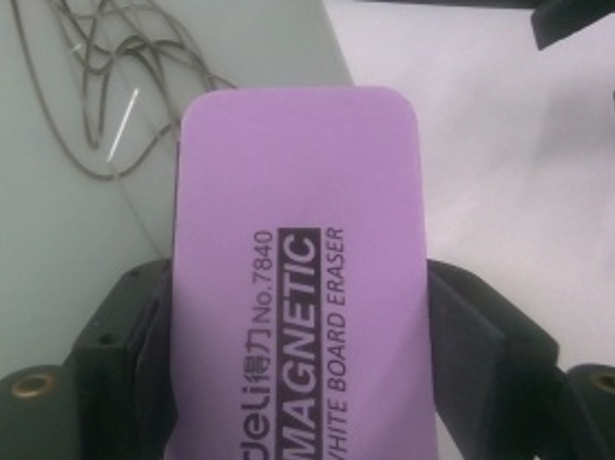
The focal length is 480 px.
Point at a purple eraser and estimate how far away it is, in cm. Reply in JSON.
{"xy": [301, 450], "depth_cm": 8.0}
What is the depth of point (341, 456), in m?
0.080
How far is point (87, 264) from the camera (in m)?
0.146
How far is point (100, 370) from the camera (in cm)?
6.8
